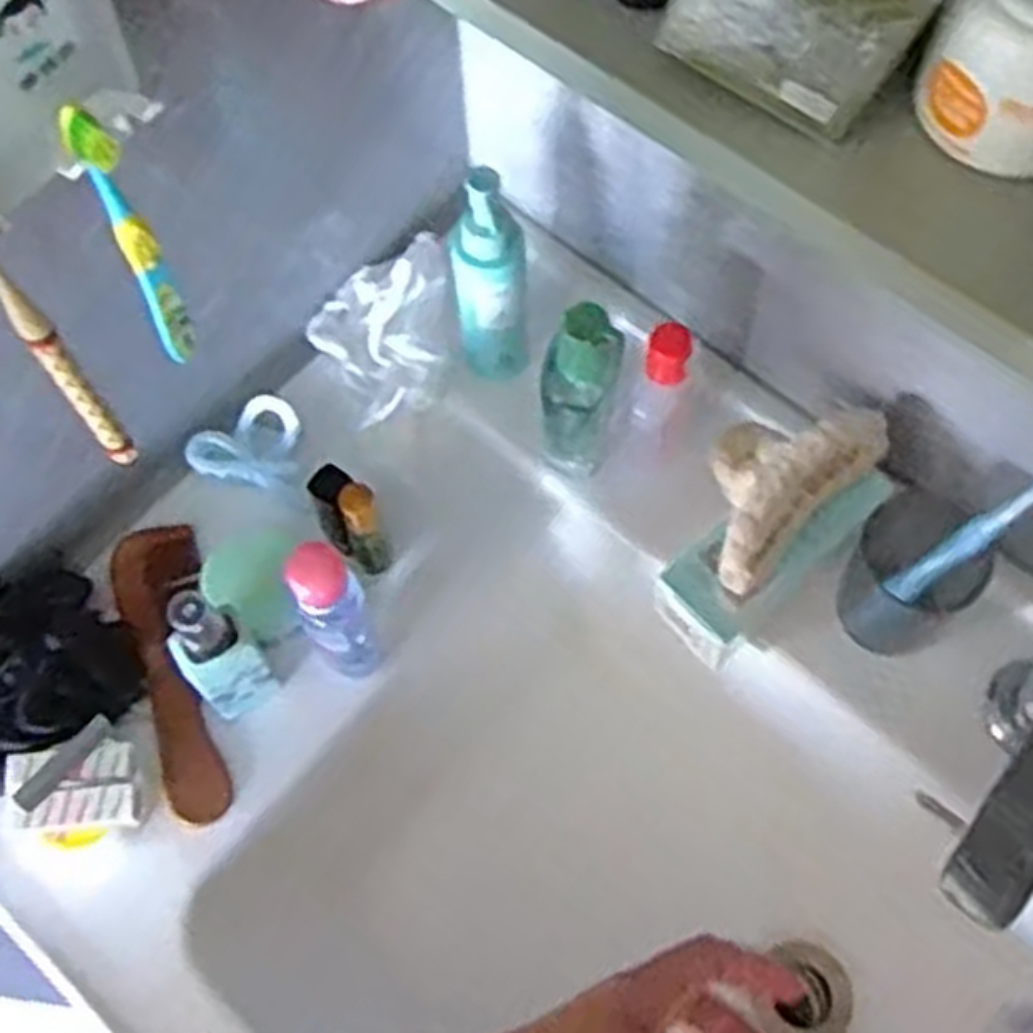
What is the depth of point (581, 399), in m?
0.636
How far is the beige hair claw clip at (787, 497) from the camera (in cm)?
64.4
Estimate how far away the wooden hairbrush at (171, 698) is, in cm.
67.5
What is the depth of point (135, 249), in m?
0.452
